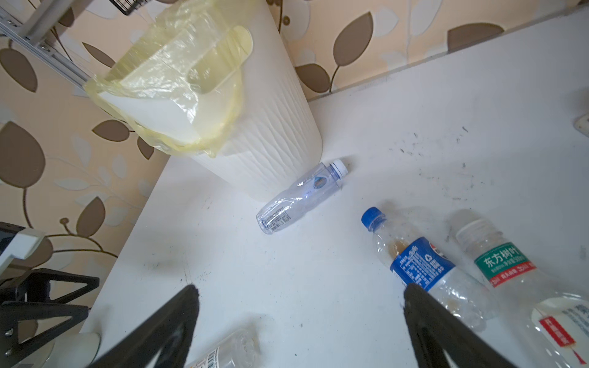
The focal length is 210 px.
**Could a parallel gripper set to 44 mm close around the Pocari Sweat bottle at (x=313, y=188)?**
No.

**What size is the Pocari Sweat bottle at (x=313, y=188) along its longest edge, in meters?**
Probably 0.181 m.

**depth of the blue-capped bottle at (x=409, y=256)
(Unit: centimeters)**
The blue-capped bottle at (x=409, y=256) sits about 23.3 cm away.

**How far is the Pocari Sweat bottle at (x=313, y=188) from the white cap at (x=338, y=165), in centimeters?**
Close to 5.7 cm.

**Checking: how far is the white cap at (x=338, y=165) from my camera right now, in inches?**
14.2 in, roughly.

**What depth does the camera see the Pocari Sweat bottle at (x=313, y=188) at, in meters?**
The depth is 0.360 m.

